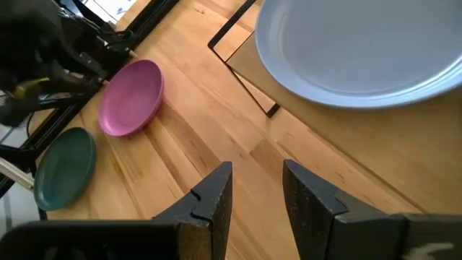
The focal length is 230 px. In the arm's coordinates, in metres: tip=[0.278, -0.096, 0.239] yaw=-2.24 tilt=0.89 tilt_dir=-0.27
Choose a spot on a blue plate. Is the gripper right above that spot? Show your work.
Blue plate: pixel (368, 43)
Where the gripper would land: (325, 214)
Error right in the image ≈ 0.077 m
Error up in the image ≈ 0.135 m
Image right, in the arm's axes = (cos(yaw), sin(yaw)) = (cos(-2.24), sin(-2.24)) = (-0.620, -0.784)
Image up, in the arm's axes = (-sin(yaw), cos(yaw)) = (0.784, -0.620)
Move = error right × image right + error up × image up = 0.077 × (-0.620, -0.784) + 0.135 × (0.784, -0.620) = (0.058, -0.144) m
Target = tip + move = (0.278, -0.096) + (0.058, -0.144) = (0.336, -0.240) m
Distance to move = √(0.058² + (-0.144)²) = 0.155 m
Lined up (within 0.02 m)? 0.155 ≥ 0.02, so no
